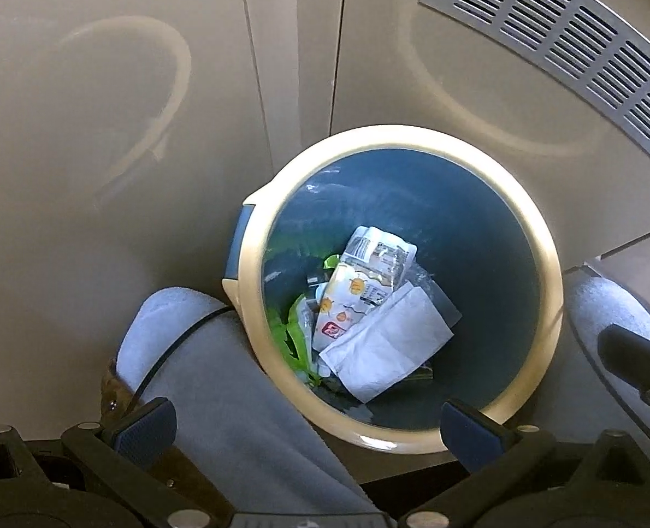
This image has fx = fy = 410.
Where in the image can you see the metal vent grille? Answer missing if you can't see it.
<571, 43>
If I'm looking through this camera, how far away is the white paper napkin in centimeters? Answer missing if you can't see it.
roughly 32.3 centimetres
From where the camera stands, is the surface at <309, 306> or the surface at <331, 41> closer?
the surface at <331, 41>
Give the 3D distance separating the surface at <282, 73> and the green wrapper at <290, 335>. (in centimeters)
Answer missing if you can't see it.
roughly 22.2 centimetres
